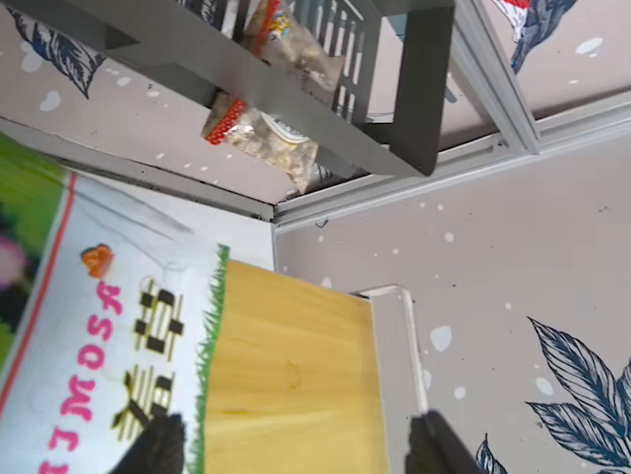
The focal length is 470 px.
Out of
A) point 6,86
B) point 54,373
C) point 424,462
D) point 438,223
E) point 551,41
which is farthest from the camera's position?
point 438,223

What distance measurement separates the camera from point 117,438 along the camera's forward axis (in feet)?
0.412

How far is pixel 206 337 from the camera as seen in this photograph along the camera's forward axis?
16.0 cm

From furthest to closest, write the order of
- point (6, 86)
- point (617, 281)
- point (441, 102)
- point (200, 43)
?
point (617, 281) > point (6, 86) > point (441, 102) > point (200, 43)

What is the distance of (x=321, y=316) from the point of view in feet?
0.752

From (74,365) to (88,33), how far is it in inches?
4.13

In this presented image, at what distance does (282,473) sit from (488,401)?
0.561 meters

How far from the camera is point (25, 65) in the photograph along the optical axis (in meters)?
0.420

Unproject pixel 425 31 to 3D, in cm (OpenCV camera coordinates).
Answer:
(7.8, -13.7, 32.0)

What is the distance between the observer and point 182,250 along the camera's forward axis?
155 mm

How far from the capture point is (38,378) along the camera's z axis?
11.0cm

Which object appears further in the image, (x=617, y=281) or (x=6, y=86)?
(x=617, y=281)

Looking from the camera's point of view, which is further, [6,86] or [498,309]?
[498,309]

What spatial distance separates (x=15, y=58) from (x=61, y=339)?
1.339 ft

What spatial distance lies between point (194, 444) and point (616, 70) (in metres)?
0.620

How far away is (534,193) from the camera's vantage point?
664 millimetres

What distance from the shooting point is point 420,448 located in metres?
0.096

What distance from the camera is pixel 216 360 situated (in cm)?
16.3

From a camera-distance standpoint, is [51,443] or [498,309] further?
[498,309]

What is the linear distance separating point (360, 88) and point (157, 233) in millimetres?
223

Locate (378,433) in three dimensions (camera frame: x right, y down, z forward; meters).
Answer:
(0.031, 0.090, 0.253)

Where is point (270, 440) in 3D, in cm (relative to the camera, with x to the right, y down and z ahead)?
(-1.7, 6.7, 18.0)
